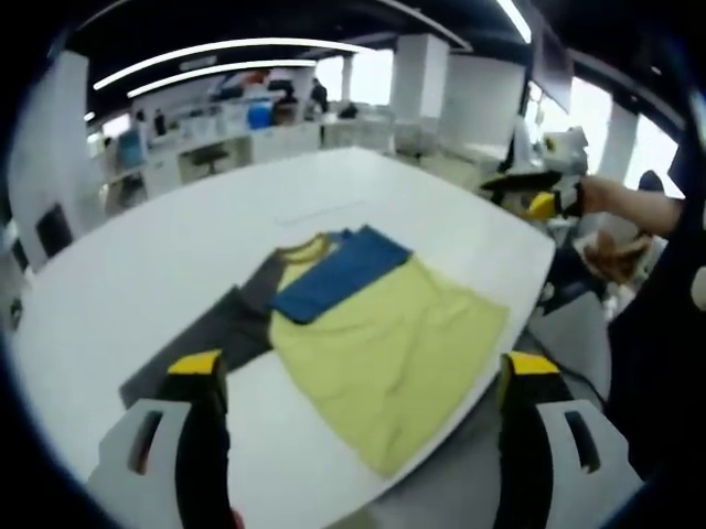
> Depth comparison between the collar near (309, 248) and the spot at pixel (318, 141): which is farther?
The spot at pixel (318, 141), by depth.
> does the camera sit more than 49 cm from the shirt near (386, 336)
no
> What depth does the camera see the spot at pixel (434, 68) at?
Somewhere near 320.6 cm.
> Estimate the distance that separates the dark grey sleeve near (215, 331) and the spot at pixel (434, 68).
Roughly 496.9 cm.
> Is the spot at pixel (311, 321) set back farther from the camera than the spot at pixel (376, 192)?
no
